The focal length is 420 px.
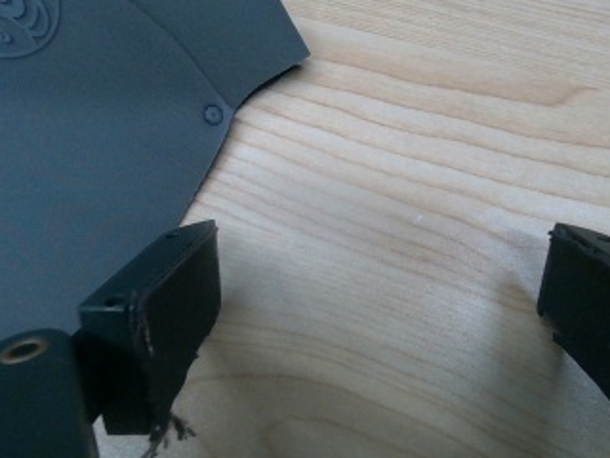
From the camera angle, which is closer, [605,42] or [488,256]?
[488,256]

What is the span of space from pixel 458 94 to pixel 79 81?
109 millimetres

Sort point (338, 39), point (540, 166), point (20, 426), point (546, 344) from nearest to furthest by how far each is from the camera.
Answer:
point (20, 426) < point (546, 344) < point (540, 166) < point (338, 39)

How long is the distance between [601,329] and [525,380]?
0.032 meters

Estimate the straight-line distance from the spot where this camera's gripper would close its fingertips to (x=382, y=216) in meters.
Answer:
0.012

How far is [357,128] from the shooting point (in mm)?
130

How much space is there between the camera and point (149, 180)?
0.115 metres

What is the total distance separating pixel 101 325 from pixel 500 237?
97 mm

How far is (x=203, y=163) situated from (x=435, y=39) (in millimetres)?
93

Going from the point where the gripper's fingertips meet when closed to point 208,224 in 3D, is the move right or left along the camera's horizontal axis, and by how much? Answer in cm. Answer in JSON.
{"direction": "left", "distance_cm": 3.9}

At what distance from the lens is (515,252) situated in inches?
4.25

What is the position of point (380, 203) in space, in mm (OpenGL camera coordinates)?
(22, 7, -118)

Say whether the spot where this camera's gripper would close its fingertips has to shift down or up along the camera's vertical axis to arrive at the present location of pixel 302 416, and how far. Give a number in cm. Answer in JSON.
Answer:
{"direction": "down", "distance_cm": 3.8}

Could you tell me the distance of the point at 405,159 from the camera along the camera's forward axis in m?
0.124

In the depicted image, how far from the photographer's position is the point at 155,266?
0.073 metres

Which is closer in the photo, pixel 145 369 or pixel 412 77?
pixel 145 369

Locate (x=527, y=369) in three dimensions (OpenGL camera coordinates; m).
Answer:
(0.054, -0.034, -0.096)

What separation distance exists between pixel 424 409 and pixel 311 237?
5.2 centimetres

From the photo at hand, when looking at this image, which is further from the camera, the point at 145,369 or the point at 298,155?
the point at 298,155

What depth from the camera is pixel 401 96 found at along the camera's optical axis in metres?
0.135

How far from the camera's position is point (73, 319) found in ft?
0.333

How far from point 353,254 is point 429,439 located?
48 millimetres

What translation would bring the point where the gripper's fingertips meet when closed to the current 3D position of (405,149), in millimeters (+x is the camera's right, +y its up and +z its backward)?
(13, 31, -14)

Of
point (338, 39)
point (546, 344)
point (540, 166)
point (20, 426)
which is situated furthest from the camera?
point (338, 39)

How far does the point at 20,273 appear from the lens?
9.8cm

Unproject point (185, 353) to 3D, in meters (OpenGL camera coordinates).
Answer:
(-0.022, -0.023, -0.079)

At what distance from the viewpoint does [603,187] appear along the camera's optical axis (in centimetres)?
11.4
